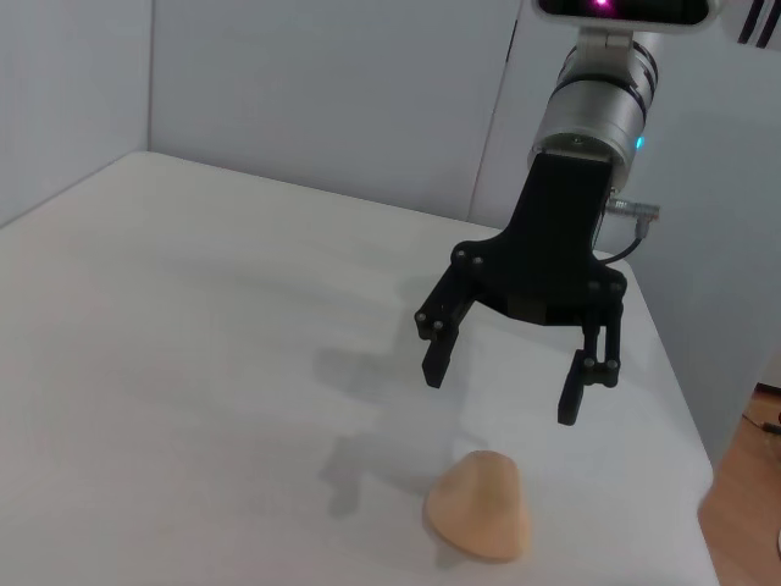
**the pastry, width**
Close to 5.8 cm.

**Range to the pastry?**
41.7 cm.

